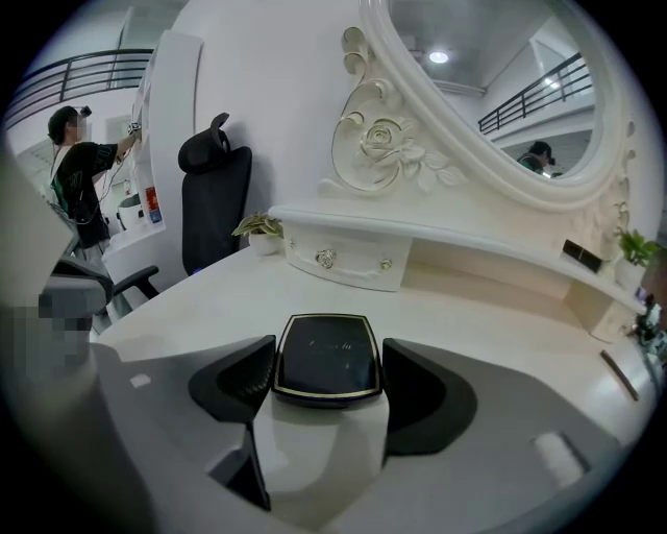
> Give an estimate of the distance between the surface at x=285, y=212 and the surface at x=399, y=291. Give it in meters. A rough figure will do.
0.18 m.
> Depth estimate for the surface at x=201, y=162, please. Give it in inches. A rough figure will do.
16 in.
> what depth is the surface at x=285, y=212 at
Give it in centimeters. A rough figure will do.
19 cm.
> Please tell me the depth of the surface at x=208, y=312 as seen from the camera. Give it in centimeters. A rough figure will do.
15 cm.
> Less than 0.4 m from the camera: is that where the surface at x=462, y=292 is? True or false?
True.
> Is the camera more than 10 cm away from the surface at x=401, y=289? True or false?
True.
